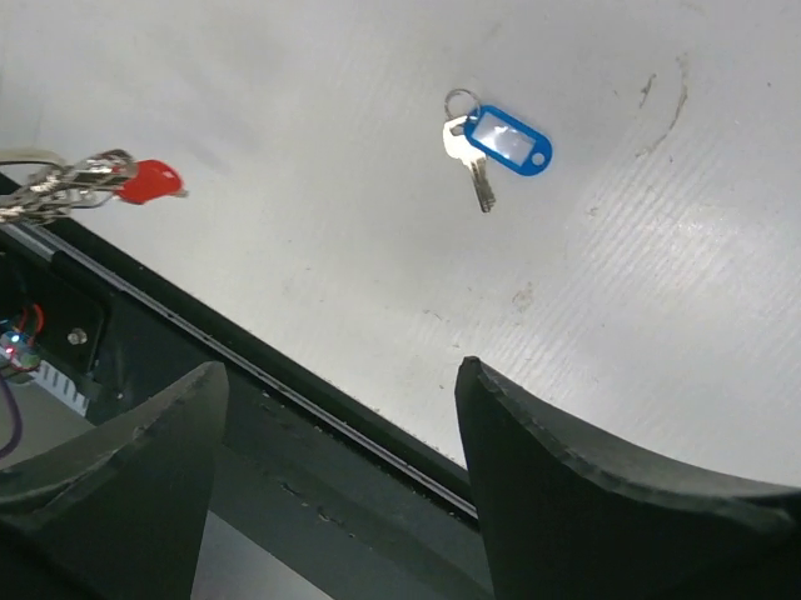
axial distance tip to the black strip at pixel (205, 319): 6.2 inches.
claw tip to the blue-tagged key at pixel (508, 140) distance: 7.4 inches.
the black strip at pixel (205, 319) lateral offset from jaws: Left 3.9 inches.
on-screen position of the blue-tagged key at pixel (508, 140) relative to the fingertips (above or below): Above.
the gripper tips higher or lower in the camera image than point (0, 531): Higher.
